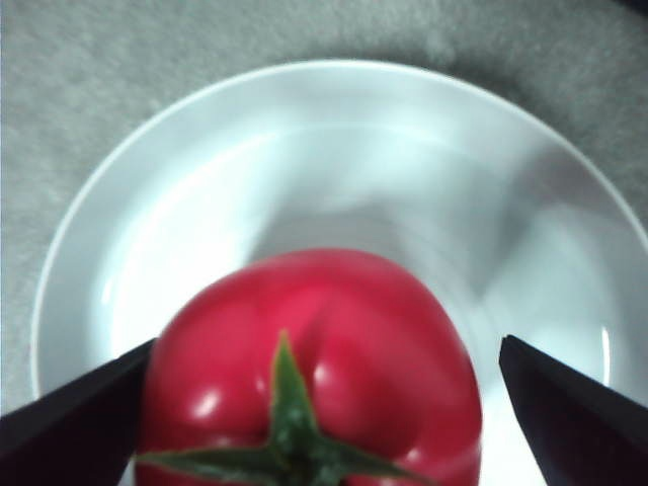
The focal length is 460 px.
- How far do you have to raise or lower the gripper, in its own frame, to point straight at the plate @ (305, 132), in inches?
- Move the gripper 2.1 in up.
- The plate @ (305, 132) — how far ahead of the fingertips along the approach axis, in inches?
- It's 1.2 in.
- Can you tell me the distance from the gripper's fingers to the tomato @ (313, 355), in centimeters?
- 4.7 cm.
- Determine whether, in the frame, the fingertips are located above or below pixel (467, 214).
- The fingertips appear below pixel (467, 214) in the frame.
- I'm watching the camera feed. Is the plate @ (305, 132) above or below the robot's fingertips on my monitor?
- The plate @ (305, 132) appears above the robot's fingertips in the picture.
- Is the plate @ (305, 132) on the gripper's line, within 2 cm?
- no
